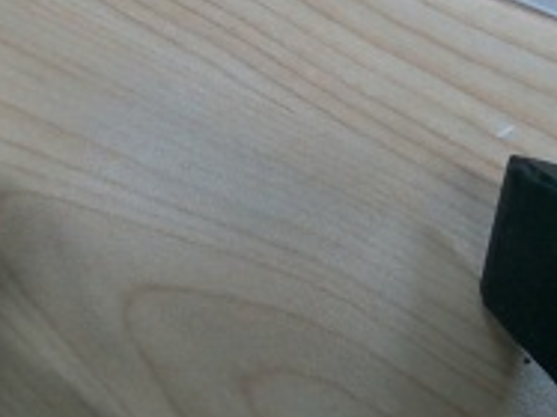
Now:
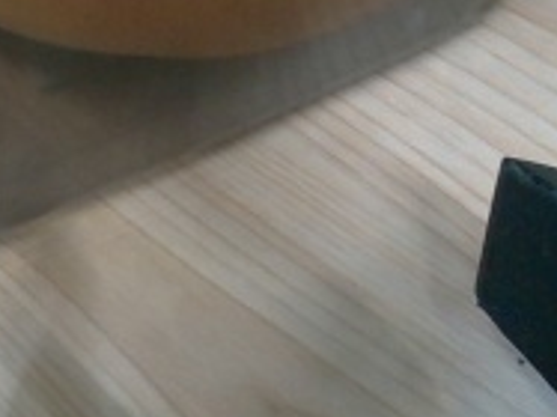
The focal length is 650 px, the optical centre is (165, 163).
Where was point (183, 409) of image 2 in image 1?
out of view
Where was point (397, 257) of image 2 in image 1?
out of view
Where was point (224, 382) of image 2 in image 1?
out of view
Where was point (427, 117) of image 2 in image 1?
out of view
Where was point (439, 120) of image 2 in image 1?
out of view
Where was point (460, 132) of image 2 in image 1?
out of view
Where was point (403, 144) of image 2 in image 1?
out of view
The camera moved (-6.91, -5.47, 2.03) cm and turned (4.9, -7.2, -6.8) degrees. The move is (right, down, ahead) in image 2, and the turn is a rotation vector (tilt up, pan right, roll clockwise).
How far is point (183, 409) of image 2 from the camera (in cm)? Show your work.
Match in image 1: out of view, so can't triangulate
Estimated depth ≈ 11.0 cm
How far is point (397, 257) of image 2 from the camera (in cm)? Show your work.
Match in image 1: out of view, so can't triangulate
Estimated depth ≈ 12.3 cm
